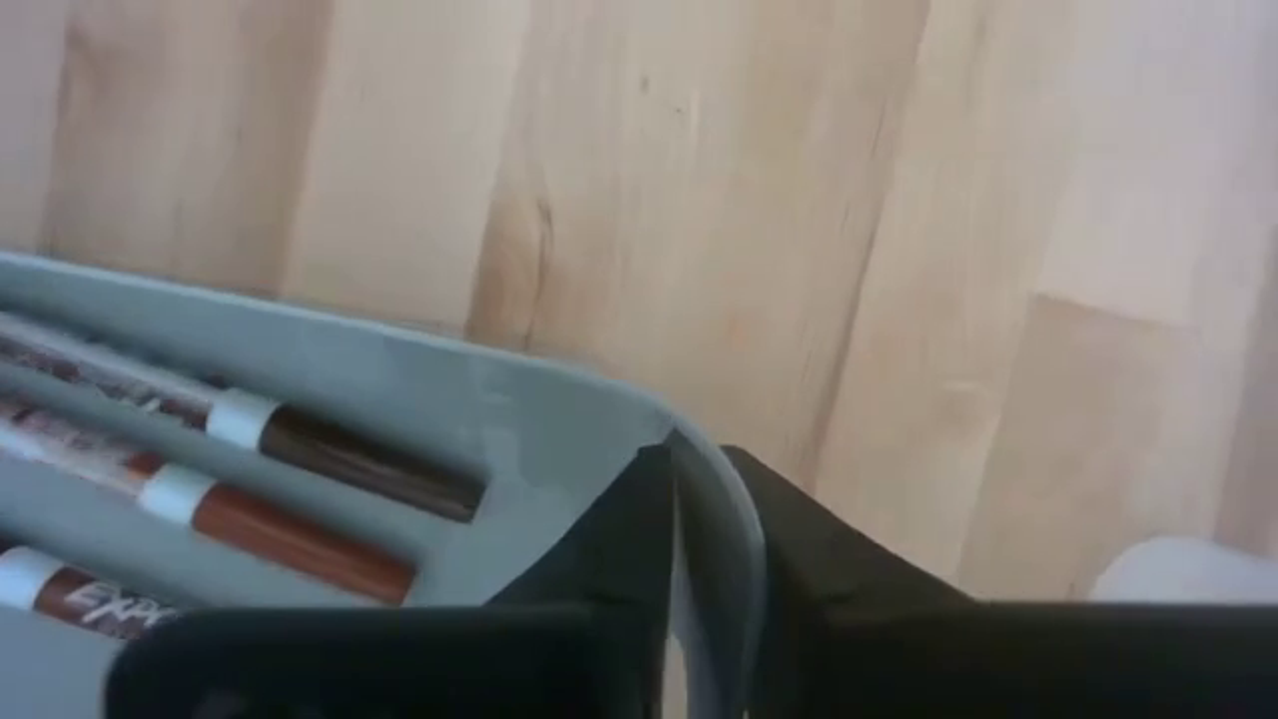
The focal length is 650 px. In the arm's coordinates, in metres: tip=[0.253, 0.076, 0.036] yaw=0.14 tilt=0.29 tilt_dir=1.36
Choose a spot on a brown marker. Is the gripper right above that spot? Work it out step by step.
Brown marker: at (268, 428)
Where the gripper would land: (658, 423)
Offset right in the image: about -0.088 m
Offset up in the image: about 0.002 m
Image right, in the arm's axes = (cos(yaw), sin(yaw)) = (cos(0.14), sin(0.14)) = (0.990, 0.140)
Image up, in the arm's axes = (-sin(yaw), cos(yaw)) = (-0.140, 0.990)
Move = offset right * image right + offset up * image up = -0.088 * (0.990, 0.140) + 0.002 * (-0.140, 0.990) = (-0.087, -0.010) m
New position = tip + move = (0.253, 0.076) + (-0.087, -0.010) = (0.166, 0.066) m
Length of the move = sqrt((-0.087)^2 + (-0.010)^2) = 0.088 m
Lined up (within 0.02 m)? 0.088 >= 0.02, so no
